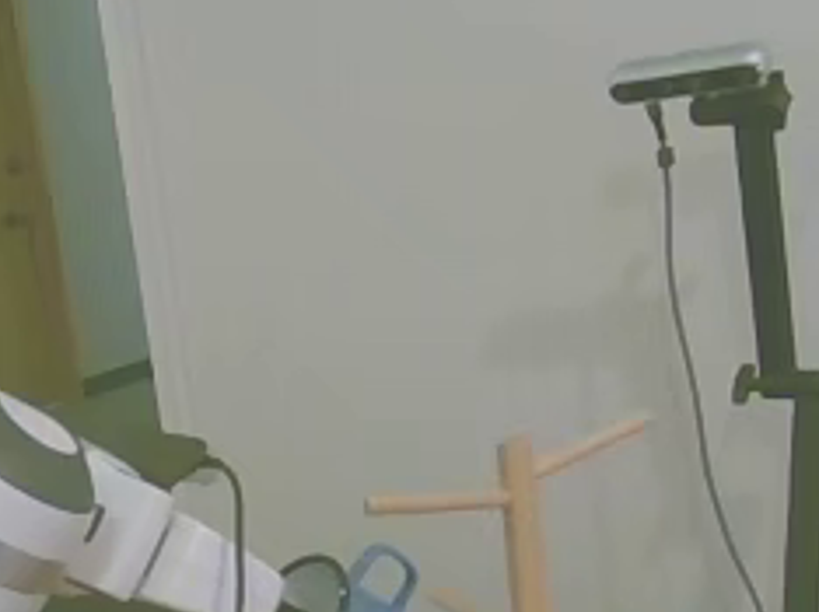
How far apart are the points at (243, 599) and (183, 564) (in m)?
0.040
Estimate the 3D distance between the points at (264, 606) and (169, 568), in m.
0.059
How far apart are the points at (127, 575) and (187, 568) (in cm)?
3.3
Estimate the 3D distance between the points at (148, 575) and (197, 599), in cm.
3.0
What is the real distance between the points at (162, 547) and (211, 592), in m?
0.036
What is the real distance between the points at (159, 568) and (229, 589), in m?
0.040
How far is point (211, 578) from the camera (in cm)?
74.5
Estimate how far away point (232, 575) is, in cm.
75.0
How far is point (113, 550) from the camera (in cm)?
73.4
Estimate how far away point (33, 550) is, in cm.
65.4
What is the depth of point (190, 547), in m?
0.742
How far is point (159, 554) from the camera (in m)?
0.745
